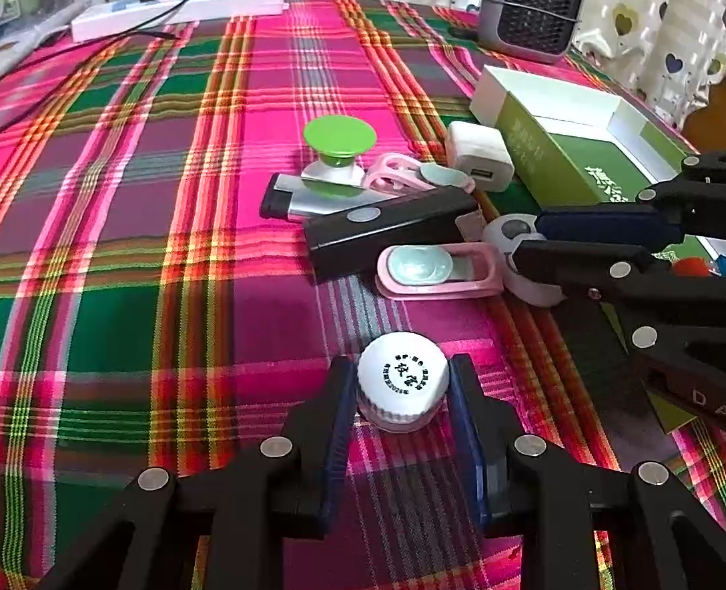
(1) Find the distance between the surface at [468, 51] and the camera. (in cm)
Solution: Around 36.2 centimetres.
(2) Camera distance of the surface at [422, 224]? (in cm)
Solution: 14.6 centimetres from the camera.
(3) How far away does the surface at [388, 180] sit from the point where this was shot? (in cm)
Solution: 18.1 centimetres, roughly.
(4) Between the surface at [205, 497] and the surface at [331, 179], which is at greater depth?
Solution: Probably the surface at [331, 179].
